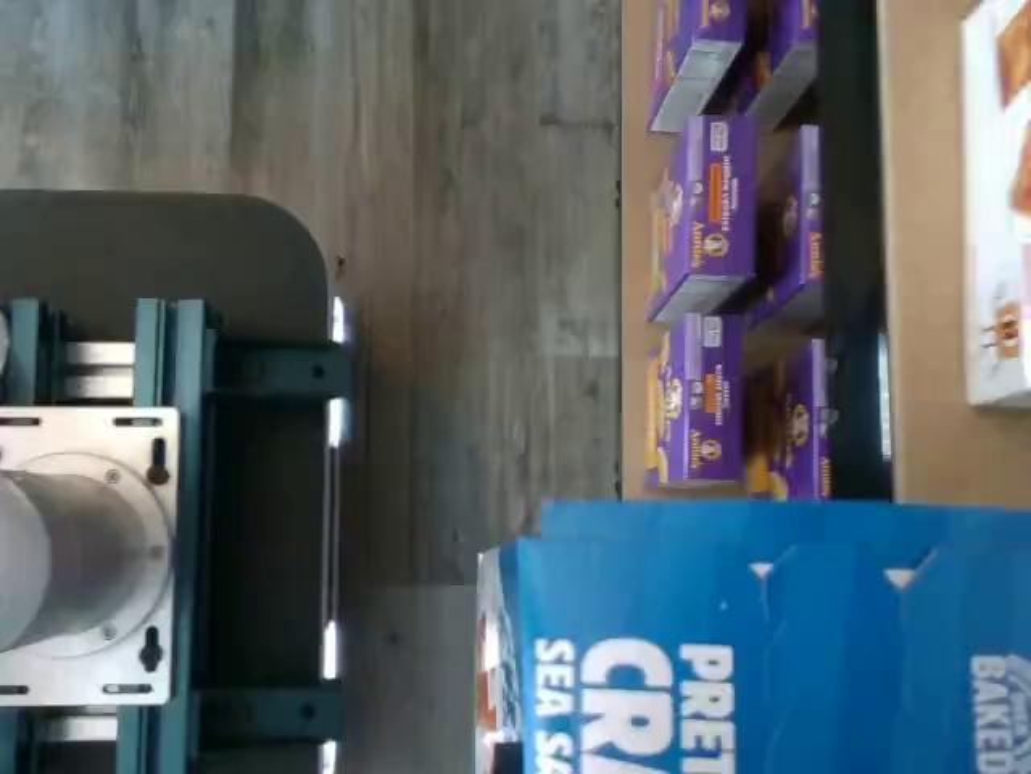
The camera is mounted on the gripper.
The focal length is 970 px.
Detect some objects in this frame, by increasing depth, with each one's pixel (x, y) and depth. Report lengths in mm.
- brown cardboard box: [946, 450], 327 mm
- purple cracker box: [695, 439], 777 mm
- purple cracker box: [704, 197], 802 mm
- purple cracker box: [698, 42], 832 mm
- purple cracker box: [790, 236], 836 mm
- purple cracker box: [786, 405], 839 mm
- purple cracker box: [780, 74], 889 mm

